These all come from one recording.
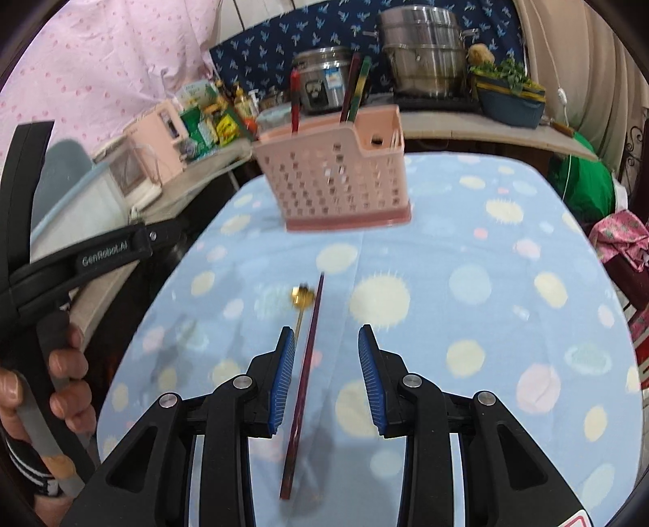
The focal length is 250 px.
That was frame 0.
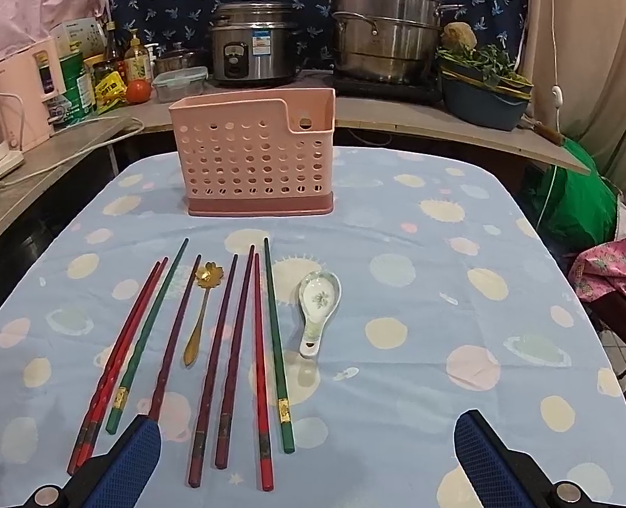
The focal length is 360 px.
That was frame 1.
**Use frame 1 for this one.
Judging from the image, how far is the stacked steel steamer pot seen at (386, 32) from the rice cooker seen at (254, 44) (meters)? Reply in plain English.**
I get 0.343 m.

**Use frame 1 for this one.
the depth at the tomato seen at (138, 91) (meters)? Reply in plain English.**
The tomato seen at (138, 91) sits about 0.878 m away.

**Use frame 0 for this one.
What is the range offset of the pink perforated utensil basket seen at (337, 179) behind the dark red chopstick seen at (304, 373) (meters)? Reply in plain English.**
About 0.074 m further away.

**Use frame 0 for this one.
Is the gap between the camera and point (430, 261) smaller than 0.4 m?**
Yes.

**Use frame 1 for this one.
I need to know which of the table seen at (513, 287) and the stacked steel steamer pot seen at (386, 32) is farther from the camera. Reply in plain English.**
The stacked steel steamer pot, I'd say.

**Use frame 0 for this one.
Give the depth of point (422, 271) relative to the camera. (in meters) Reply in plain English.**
That's 0.258 m.

